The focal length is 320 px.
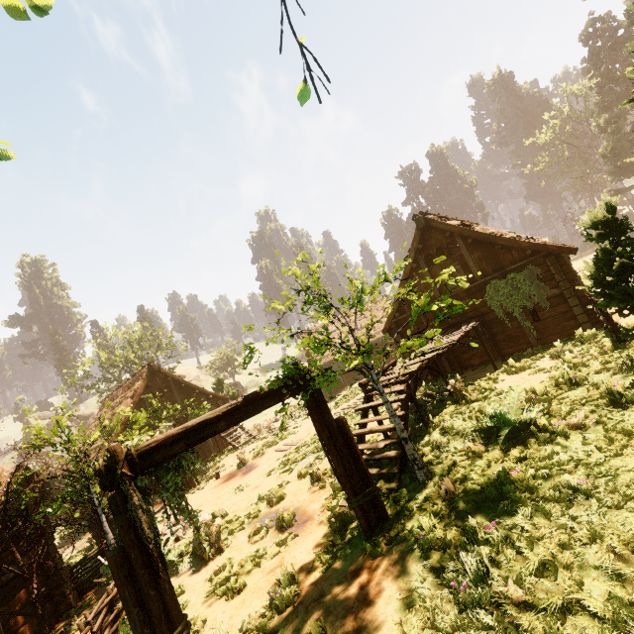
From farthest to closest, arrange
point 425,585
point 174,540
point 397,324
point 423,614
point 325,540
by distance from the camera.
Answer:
point 397,324
point 174,540
point 325,540
point 425,585
point 423,614

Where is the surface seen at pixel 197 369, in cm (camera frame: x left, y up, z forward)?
(2829, -1256, 7512)

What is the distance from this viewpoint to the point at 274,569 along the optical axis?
682 cm

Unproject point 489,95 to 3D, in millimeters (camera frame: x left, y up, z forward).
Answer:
(-40285, 51597, 73875)

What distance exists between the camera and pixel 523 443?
610cm

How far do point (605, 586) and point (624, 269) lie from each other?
5.28 meters

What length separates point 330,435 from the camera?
20.8ft

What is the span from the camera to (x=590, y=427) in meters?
5.64

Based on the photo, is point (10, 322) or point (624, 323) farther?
point (10, 322)

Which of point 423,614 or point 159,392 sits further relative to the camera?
point 159,392

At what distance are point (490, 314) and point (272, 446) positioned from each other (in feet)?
42.2

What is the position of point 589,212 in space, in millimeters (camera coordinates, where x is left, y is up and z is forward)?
(-5717, 2189, 6641)

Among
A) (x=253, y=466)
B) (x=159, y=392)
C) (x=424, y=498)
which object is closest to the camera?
(x=424, y=498)

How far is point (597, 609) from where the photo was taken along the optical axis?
311cm

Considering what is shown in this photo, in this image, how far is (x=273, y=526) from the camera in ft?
28.7

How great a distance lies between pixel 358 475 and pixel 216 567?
15.5 feet

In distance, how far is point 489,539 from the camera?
4.29 m

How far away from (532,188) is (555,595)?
9352 centimetres

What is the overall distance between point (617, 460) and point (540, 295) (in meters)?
10.6

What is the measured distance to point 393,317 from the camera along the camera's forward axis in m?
17.6

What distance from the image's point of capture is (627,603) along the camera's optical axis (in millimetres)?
3115

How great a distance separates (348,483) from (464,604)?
8.59 feet

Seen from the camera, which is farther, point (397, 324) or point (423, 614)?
point (397, 324)
